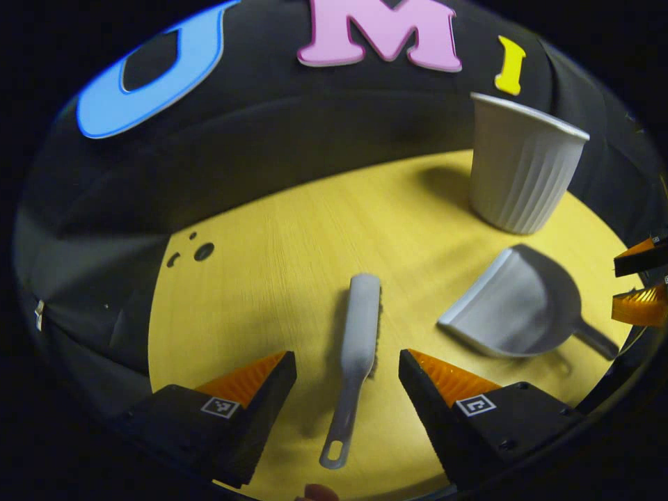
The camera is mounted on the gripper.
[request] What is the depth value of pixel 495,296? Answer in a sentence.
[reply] Looking through the camera, pixel 495,296 is about 23.7 centimeters away.
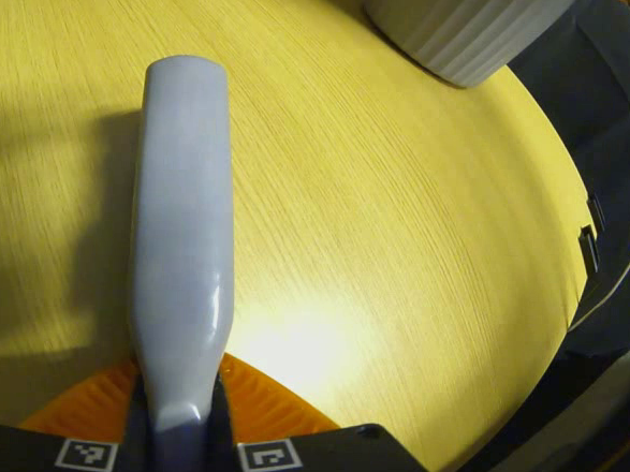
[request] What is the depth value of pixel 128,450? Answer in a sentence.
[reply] Looking through the camera, pixel 128,450 is about 6.4 centimeters away.
